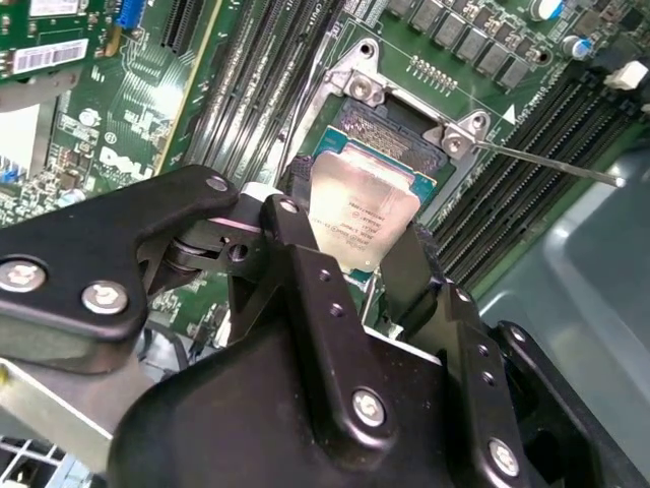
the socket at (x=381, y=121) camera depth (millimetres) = 170
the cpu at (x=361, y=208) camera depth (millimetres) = 148
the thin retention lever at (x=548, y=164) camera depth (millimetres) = 128
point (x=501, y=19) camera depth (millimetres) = 149
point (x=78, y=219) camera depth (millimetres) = 73
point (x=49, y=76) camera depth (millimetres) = 130
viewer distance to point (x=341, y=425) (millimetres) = 58
